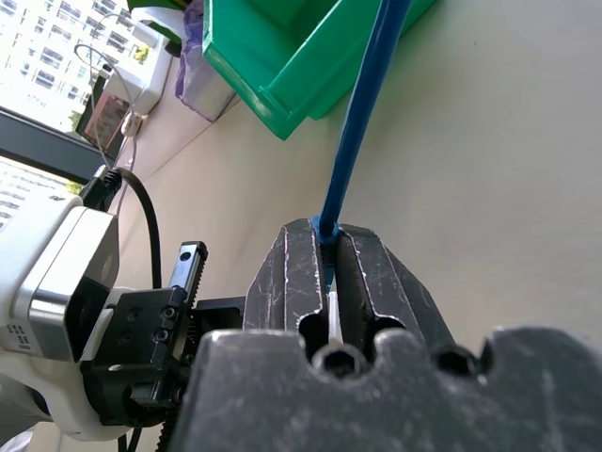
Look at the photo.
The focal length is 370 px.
Estimate the distance that separates pixel (x=375, y=169) and the bin at (x=282, y=72). [meters]
0.074 meters
Estimate the distance that separates pixel (x=360, y=100) and pixel (x=183, y=328). [meters]
0.120 meters
Estimate the distance that separates pixel (x=378, y=18) and pixel (x=564, y=396). [meters]
0.066 meters
Estimate the distance that separates pixel (x=368, y=60) and pixel (x=380, y=313). [meters]
0.047 meters
Between the bin at (x=282, y=72) and pixel (x=564, y=396), which is nearer the lens?
pixel (x=564, y=396)
Depth estimate for pixel (x=360, y=100), please. [meters]
0.074 meters
Estimate depth: pixel (x=380, y=313). [meters]
0.063 meters
